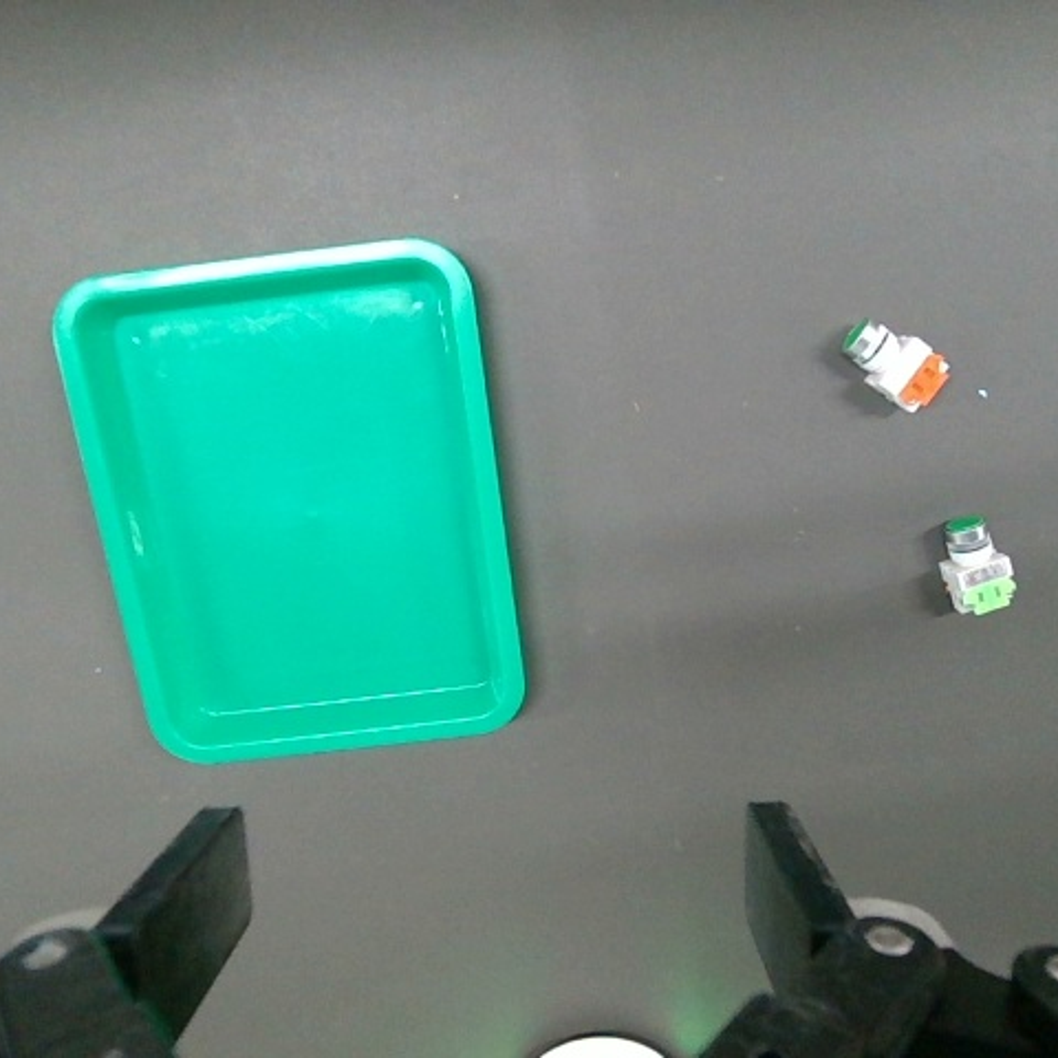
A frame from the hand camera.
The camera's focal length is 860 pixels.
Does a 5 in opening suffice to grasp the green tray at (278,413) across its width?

nope

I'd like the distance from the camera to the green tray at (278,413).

56.8 cm

